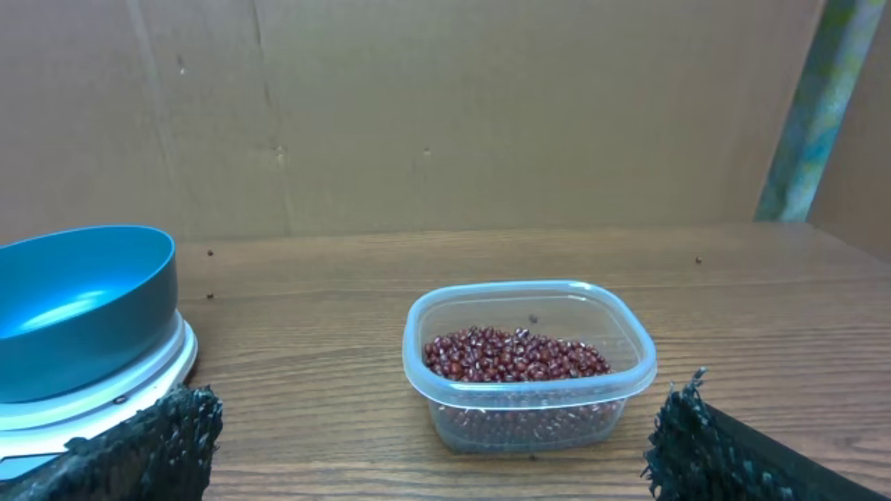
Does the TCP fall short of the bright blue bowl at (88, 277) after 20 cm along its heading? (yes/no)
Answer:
Yes
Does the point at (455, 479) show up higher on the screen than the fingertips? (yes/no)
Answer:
No
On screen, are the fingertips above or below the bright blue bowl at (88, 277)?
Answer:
Below
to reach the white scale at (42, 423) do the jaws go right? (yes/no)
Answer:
No
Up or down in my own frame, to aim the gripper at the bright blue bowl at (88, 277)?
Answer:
Down
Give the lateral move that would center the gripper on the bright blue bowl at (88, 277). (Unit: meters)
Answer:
0.313 m to the left
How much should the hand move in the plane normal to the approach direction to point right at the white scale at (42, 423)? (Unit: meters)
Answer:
0.258 m to the left; 0.151 m down
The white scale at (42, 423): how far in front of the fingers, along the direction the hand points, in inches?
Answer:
5.6 in
